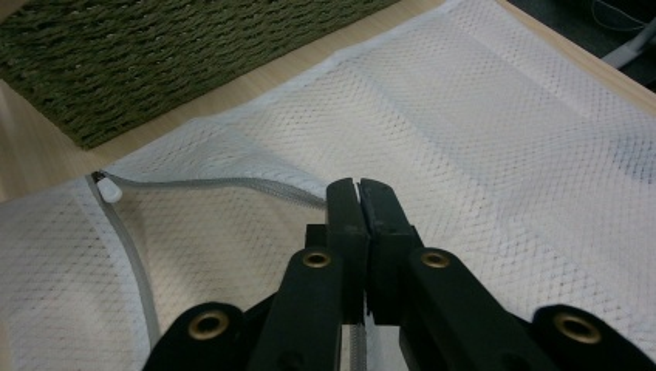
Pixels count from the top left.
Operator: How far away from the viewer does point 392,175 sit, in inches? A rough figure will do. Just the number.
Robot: 10
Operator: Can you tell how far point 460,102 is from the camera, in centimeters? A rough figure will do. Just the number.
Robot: 30
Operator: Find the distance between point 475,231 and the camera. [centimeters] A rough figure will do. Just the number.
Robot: 24
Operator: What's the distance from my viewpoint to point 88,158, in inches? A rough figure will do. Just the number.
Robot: 10
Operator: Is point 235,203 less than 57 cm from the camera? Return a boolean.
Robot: True
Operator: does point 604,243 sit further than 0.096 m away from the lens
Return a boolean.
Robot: True
